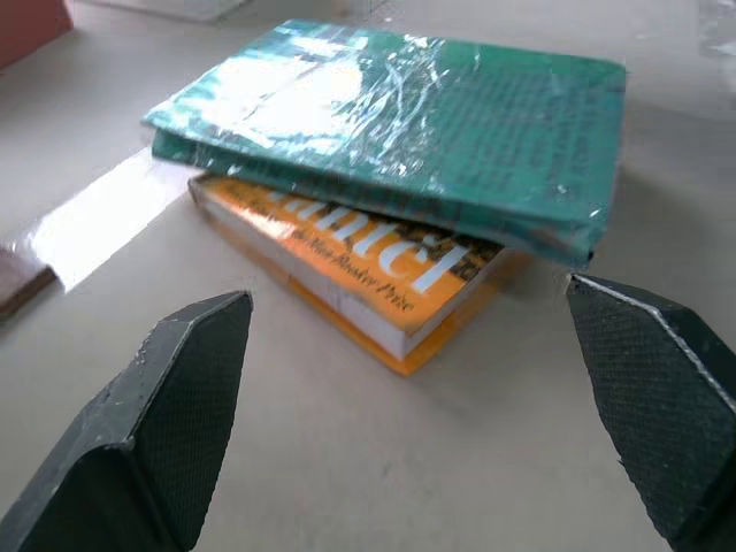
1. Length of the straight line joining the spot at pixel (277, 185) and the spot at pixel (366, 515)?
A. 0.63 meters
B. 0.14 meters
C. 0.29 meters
B. 0.14 meters
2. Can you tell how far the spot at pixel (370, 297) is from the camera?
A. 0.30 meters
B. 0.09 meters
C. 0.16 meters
C. 0.16 meters
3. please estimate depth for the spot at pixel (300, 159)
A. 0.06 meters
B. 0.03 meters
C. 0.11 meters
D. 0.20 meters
D. 0.20 meters
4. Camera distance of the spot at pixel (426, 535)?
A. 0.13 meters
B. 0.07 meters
A. 0.13 meters
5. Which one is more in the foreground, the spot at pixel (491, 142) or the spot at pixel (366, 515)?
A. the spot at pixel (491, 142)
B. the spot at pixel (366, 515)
B. the spot at pixel (366, 515)
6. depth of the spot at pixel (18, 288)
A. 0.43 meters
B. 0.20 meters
B. 0.20 meters
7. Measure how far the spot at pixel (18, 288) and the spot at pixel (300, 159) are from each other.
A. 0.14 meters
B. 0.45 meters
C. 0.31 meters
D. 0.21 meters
A. 0.14 meters
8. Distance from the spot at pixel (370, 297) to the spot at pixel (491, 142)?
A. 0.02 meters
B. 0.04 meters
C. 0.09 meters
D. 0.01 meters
C. 0.09 meters
